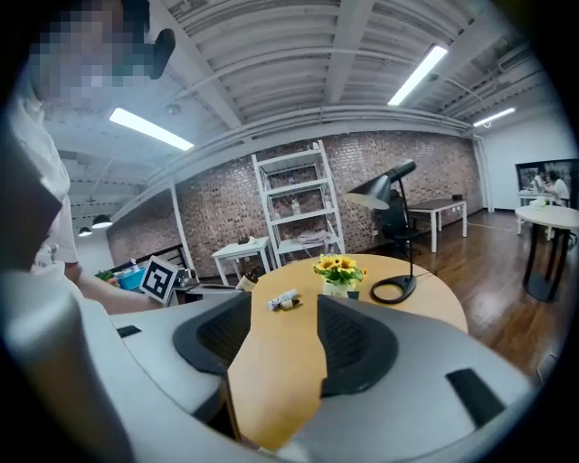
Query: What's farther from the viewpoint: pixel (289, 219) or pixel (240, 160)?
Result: Pixel (240, 160)
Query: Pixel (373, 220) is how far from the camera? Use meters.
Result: 2.35 metres
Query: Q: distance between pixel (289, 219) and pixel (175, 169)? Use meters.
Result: 2.68 metres
